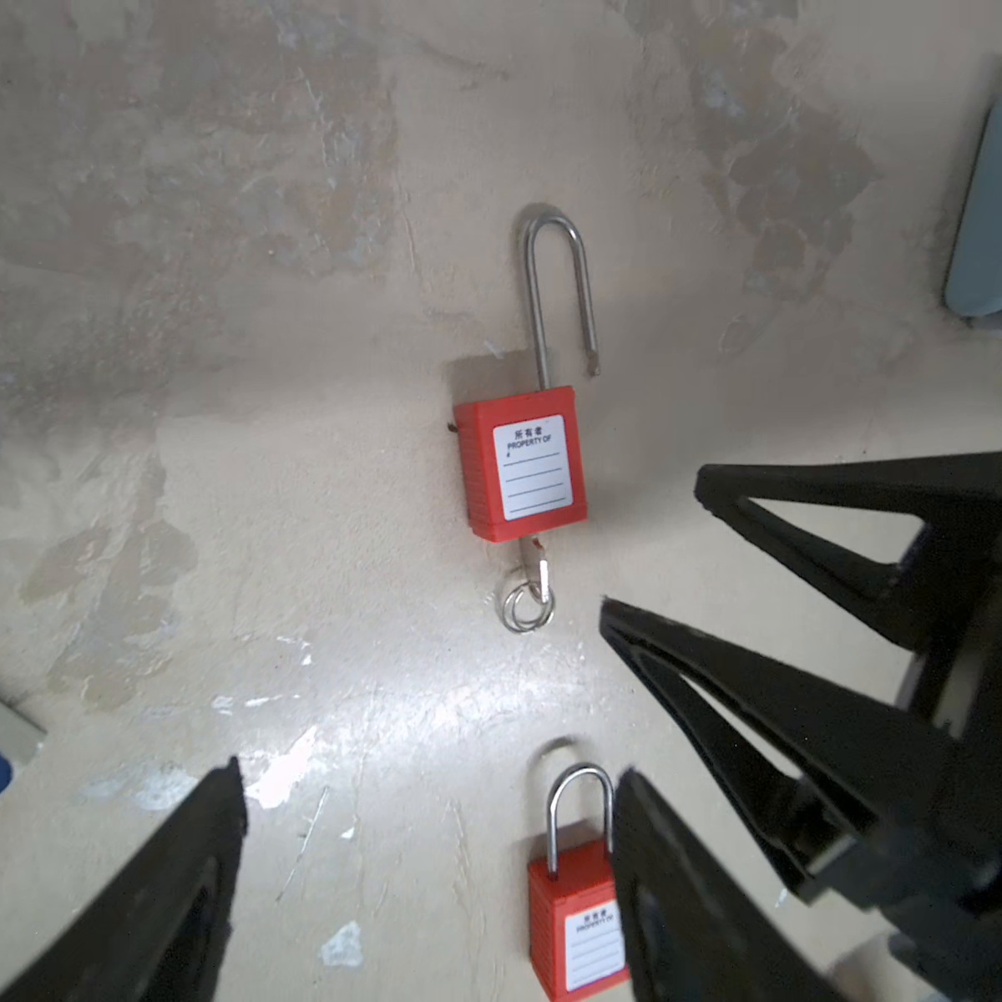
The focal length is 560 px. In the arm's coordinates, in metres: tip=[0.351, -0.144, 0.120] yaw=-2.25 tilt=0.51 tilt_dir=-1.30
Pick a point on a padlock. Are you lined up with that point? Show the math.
Padlock: at (579, 948)
Going straight down, the gripper lands at: (326, 623)
Gap right in the picture ≈ 0.094 m
Gap up in the picture ≈ -0.126 m
Picture right, in the arm's axes = (cos(yaw), sin(yaw)) = (cos(-2.25), sin(-2.25)) = (-0.628, -0.778)
Picture up, in the arm's axes = (-sin(yaw), cos(yaw)) = (0.778, -0.628)
Move = gap right × picture right + gap up × picture up = 0.094 × (-0.628, -0.778) + (-0.126) × (0.778, -0.628) = (-0.157, 0.006) m
Goal = tip + move = (0.351, -0.144) + (-0.157, 0.006) = (0.194, -0.138) m
Length of the move = √((-0.157)² + 0.006²) = 0.157 m
Lined up (within 0.02 m)? 0.157 ≥ 0.02, so no
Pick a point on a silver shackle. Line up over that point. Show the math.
Silver shackle: at (579, 770)
Going straight down, the gripper lands at: (326, 623)
Gap right in the picture ≈ 0.104 m
Gap up in the picture ≈ -0.069 m
Picture right, in the arm's axes = (cos(yaw), sin(yaw)) = (cos(-2.25), sin(-2.25)) = (-0.628, -0.778)
Picture up, in the arm's axes = (-sin(yaw), cos(yaw)) = (0.778, -0.628)
Move = gap right × picture right + gap up × picture up = 0.104 × (-0.628, -0.778) + (-0.069) × (0.778, -0.628) = (-0.119, -0.038) m
Goal = tip + move = (0.351, -0.144) + (-0.119, -0.038) = (0.232, -0.182) m
Length of the move = √((-0.119)² + (-0.038)²) = 0.125 m
Lined up before moving (within 0.02 m)? 0.125 ≥ 0.02, so no
